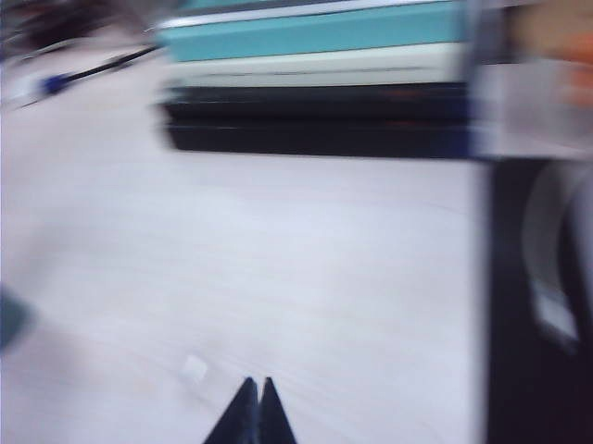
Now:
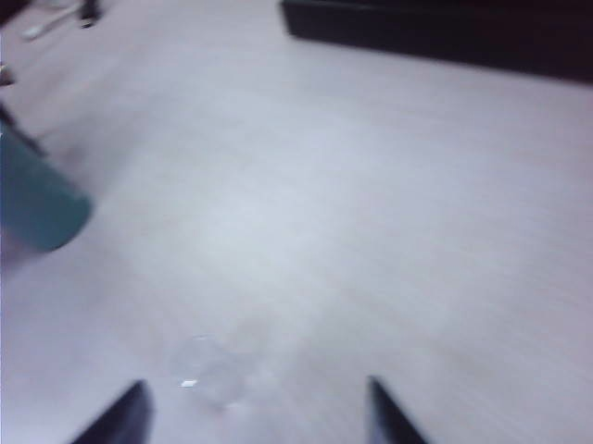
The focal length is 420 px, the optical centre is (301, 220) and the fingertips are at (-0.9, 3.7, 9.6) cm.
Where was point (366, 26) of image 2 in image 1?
[233, 138]
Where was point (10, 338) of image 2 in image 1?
out of view
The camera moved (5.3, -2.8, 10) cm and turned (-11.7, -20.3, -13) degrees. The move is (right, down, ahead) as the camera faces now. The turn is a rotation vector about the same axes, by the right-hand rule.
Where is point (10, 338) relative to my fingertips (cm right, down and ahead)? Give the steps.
In image 1: out of view, so can't triangulate
Estimated depth ≈ 23.7 cm
Right of the camera = (x − centre x) × depth ÷ focal length = (10 − 301) × 23.7 ÷ 420 = -16.4 cm
Down from the camera = (y − centre y) × depth ÷ focal length = (338 − 220) × 23.7 ÷ 420 = 6.7 cm
Offset = (right, down, depth) − fingertips = (-16.4, 6.7, 23.7) − (-0.9, 3.7, 9.6) = (-15.5, 3.0, 14.1) cm
Between the fingers? no
